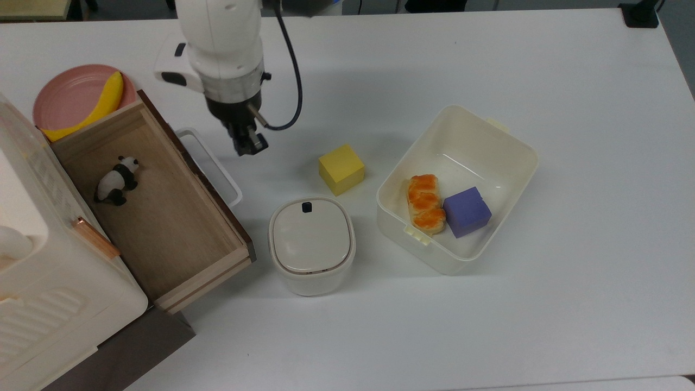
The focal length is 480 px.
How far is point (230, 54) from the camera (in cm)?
52.4
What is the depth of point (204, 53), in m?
0.52
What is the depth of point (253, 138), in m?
0.68
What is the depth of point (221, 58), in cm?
53.0
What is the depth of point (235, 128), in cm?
68.6
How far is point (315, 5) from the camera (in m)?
0.56
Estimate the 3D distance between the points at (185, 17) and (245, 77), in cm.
10.0
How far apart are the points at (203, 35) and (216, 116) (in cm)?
16.4
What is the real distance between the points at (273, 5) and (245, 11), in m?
0.09
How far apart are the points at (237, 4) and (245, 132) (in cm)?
22.4
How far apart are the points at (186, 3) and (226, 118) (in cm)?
19.1
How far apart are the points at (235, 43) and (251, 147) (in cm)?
19.4
